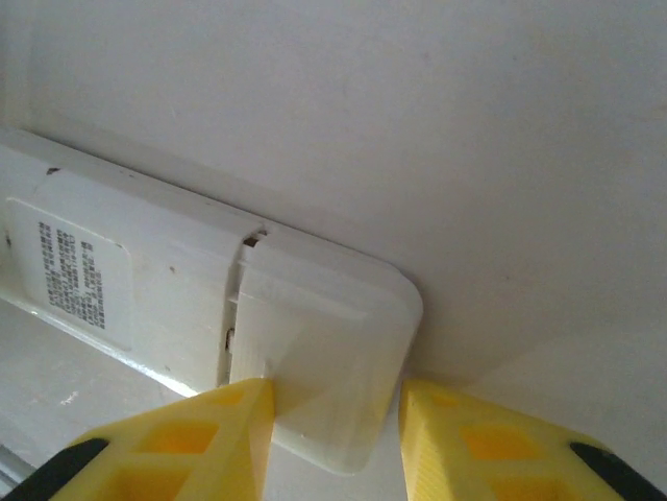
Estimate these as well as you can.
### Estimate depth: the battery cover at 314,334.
About 82 mm.

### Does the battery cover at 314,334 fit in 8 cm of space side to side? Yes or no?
Yes

